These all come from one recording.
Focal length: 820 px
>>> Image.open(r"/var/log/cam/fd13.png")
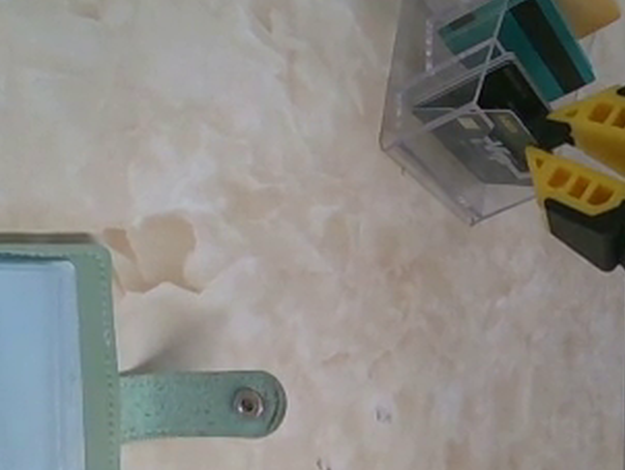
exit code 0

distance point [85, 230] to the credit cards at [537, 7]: 25.3 centimeters
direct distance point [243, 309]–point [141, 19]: 10.7 centimeters
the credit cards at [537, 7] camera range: 39.8 centimeters
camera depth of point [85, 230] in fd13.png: 25.2 centimeters
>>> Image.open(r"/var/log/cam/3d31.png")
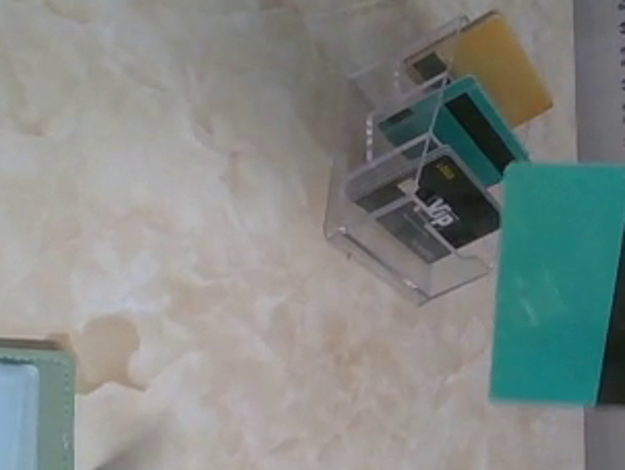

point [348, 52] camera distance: 44.4 centimeters
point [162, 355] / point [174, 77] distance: 10.8 centimeters
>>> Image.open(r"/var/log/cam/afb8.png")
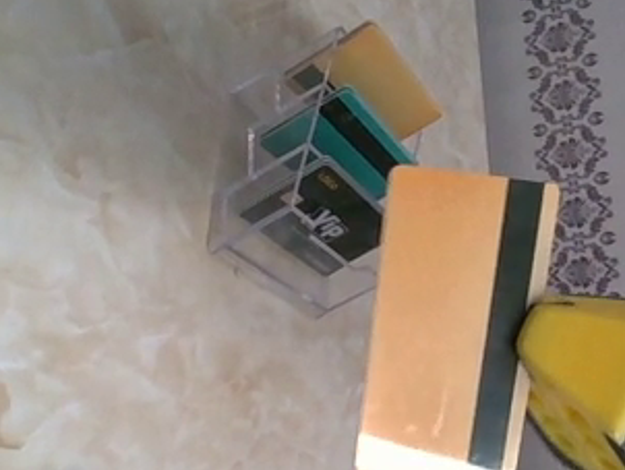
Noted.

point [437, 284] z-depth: 21.2 centimeters
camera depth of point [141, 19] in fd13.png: 27.5 centimeters
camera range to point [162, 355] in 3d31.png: 30.4 centimeters
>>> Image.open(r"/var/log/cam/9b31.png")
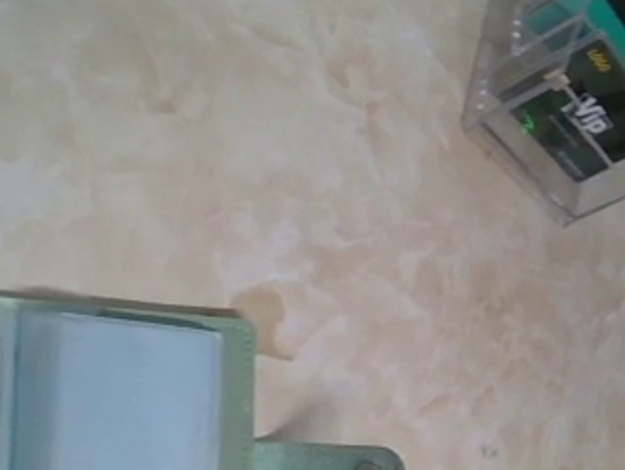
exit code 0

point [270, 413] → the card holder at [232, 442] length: 2.4 centimeters
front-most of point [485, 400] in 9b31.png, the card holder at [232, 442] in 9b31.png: the card holder at [232, 442] in 9b31.png
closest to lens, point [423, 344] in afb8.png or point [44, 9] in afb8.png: point [423, 344] in afb8.png
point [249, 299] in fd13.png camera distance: 31.1 centimeters
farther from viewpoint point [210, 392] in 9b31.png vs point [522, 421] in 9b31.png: point [522, 421] in 9b31.png
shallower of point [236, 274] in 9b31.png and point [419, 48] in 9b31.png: point [236, 274] in 9b31.png
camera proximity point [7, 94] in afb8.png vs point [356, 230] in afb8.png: point [7, 94] in afb8.png
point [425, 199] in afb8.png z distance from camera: 20.7 centimeters
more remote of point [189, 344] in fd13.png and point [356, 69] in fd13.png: point [356, 69] in fd13.png
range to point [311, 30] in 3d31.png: 41.6 centimeters
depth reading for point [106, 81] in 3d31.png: 29.8 centimeters
